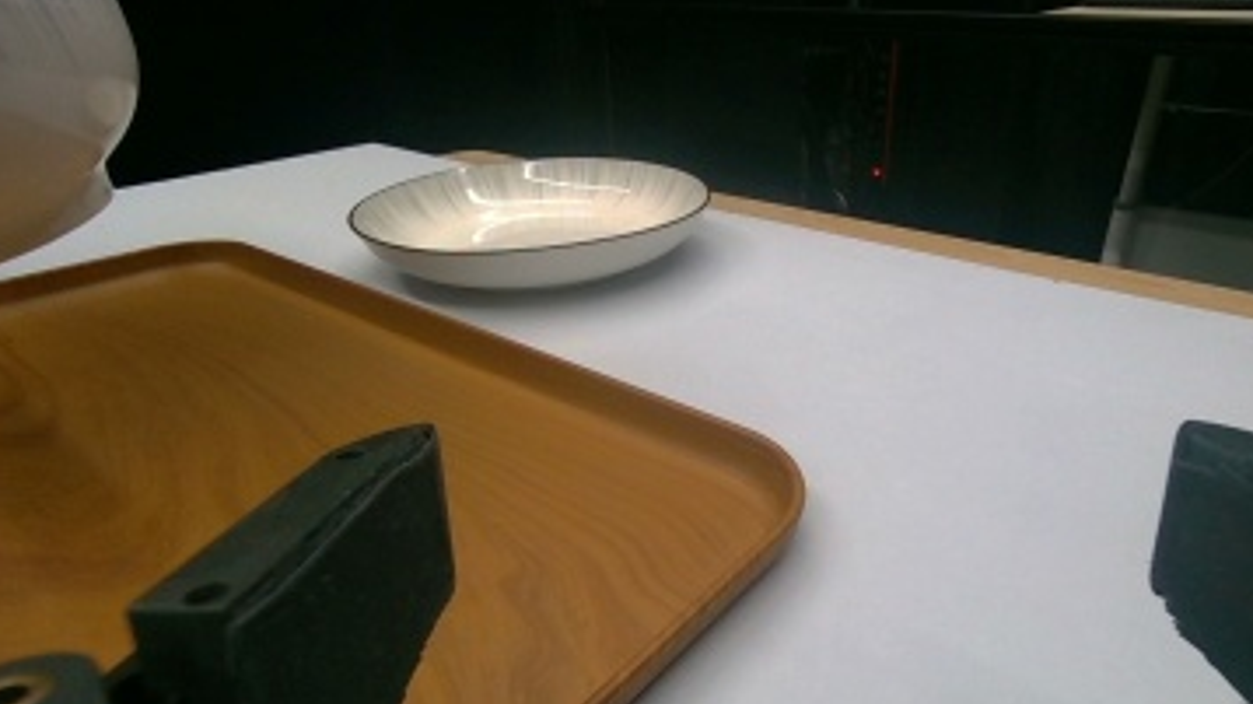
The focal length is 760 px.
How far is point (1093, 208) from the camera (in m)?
1.447
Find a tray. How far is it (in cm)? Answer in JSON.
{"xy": [197, 359], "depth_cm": 29.3}
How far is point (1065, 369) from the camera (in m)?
0.292
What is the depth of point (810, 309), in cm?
34.2
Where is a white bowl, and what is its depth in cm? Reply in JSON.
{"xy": [533, 222], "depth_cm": 44.4}
